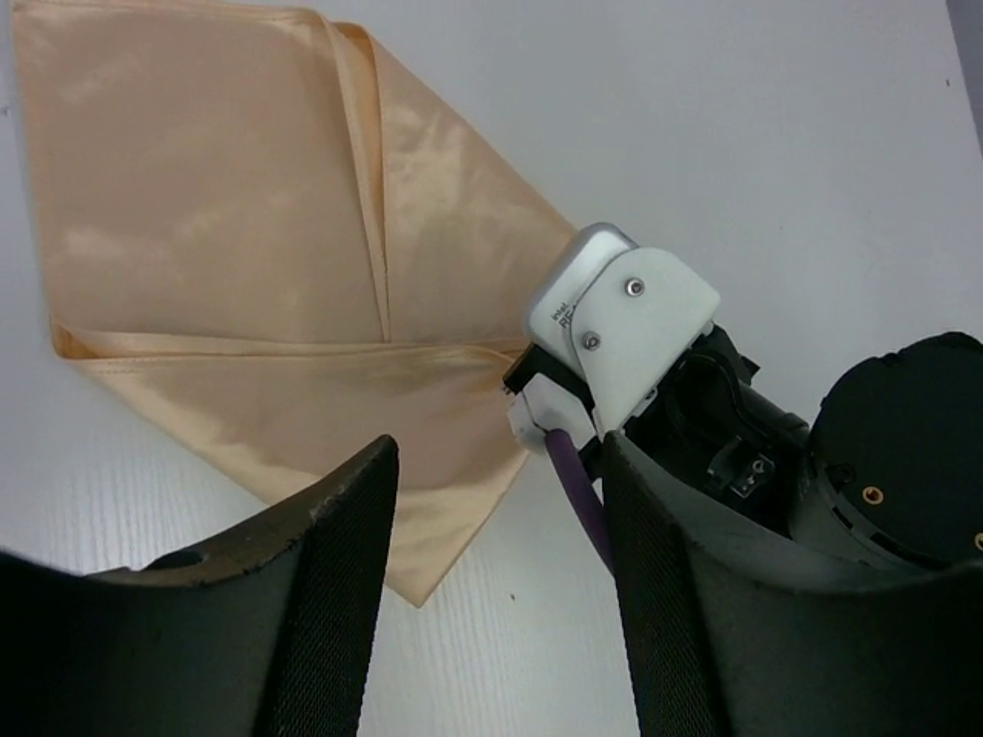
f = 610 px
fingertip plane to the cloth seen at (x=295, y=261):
17.2 cm
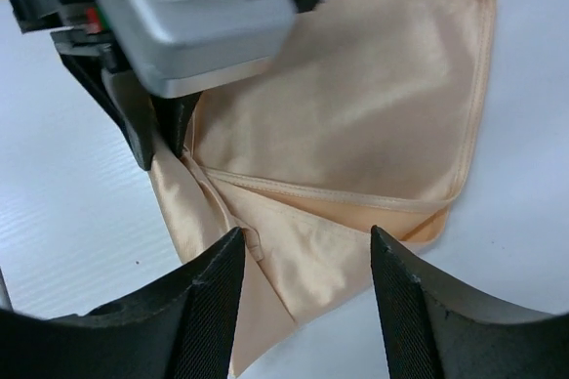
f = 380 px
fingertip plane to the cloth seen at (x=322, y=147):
10.5 cm
